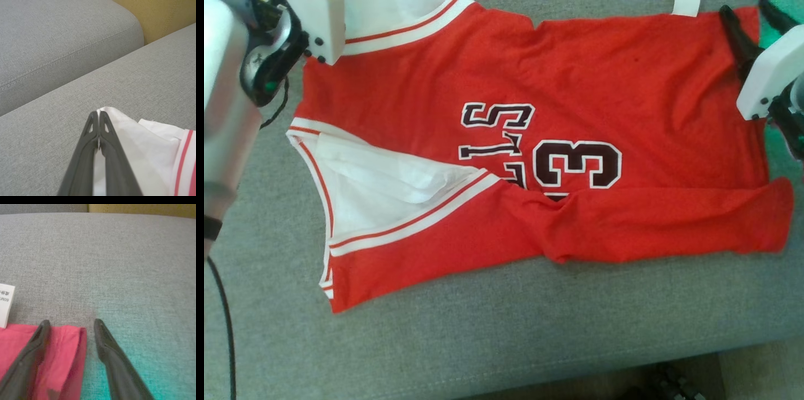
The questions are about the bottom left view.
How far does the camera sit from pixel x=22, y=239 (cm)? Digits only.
14.4

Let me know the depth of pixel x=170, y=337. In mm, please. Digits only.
110

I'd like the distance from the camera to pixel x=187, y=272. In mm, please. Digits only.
152

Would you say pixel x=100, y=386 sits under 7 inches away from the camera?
Yes.

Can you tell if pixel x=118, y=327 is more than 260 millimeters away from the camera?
No.

